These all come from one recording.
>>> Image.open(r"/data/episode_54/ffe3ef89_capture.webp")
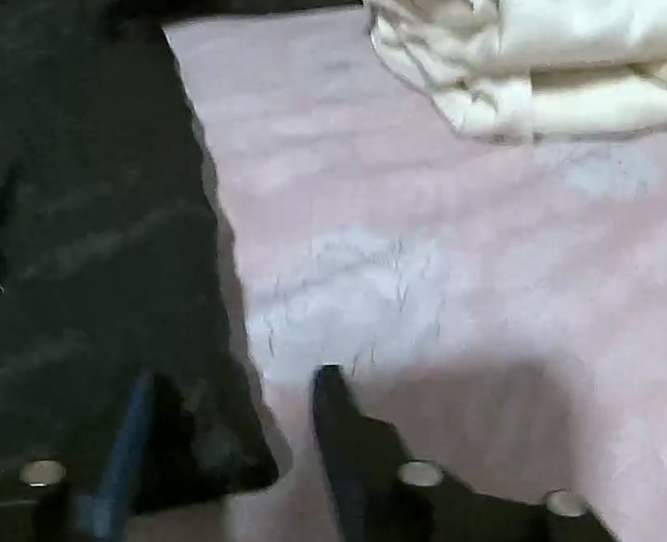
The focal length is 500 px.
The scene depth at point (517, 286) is 17.6 cm.
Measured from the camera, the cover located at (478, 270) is 18.3 cm away.
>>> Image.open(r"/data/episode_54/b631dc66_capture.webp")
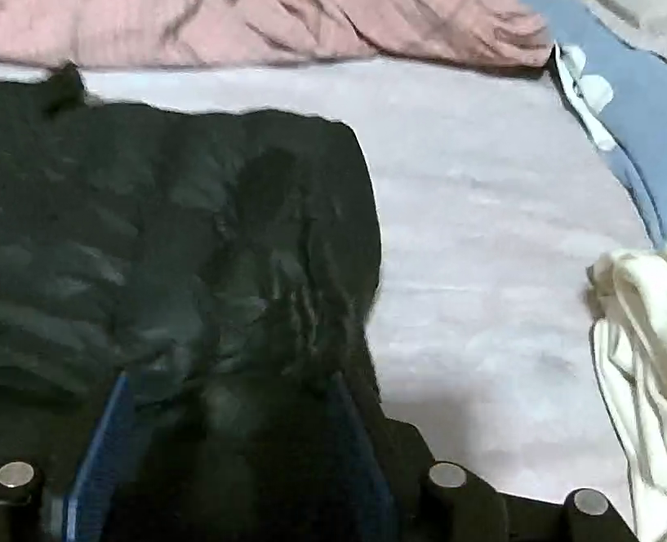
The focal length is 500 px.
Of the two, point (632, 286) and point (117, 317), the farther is point (632, 286).
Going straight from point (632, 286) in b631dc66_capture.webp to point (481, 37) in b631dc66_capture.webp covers 31.4 cm.
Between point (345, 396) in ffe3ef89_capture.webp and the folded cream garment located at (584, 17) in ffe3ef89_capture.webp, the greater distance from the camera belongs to the folded cream garment located at (584, 17) in ffe3ef89_capture.webp.
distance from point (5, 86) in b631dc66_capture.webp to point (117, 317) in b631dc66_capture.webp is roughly 29.5 cm
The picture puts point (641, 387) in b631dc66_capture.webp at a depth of 22.9 cm.
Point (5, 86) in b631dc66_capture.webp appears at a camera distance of 34.2 cm.
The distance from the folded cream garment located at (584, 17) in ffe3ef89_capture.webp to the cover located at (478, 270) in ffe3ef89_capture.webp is 14.5 cm.
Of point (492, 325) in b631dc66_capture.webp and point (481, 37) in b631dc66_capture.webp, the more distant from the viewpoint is point (481, 37) in b631dc66_capture.webp.
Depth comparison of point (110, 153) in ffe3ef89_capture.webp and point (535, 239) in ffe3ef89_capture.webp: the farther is point (110, 153) in ffe3ef89_capture.webp.
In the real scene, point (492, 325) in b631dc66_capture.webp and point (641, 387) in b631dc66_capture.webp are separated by 9.6 cm, point to point.
